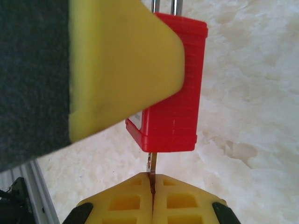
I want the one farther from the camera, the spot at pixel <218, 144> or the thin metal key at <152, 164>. The spot at pixel <218, 144>
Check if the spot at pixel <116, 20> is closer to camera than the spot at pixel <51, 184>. Yes
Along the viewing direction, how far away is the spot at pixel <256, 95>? 10 inches
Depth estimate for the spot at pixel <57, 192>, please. 14 inches
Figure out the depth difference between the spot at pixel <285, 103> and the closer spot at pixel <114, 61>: 8 inches
